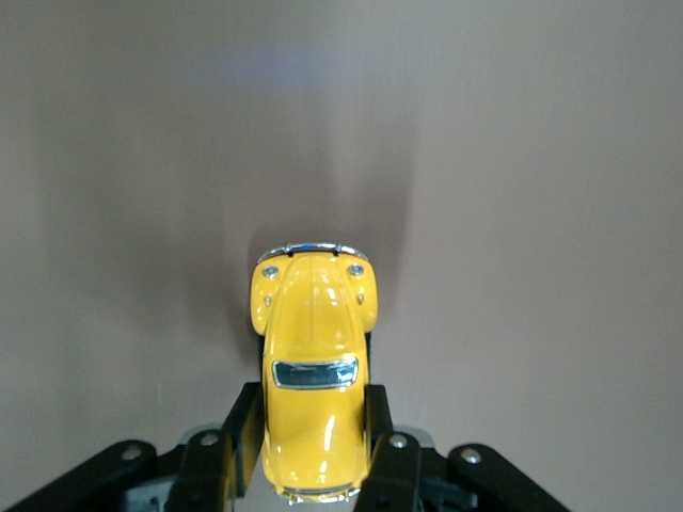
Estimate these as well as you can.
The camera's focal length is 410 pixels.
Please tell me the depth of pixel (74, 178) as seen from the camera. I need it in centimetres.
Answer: 14.7 cm
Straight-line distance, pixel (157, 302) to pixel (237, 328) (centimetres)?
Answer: 3.2 cm
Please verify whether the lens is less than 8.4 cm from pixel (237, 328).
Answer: no
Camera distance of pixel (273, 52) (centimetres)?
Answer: 14.5 cm
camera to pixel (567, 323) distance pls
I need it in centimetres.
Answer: 18.4 cm
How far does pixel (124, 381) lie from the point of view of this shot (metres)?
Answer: 0.167 m
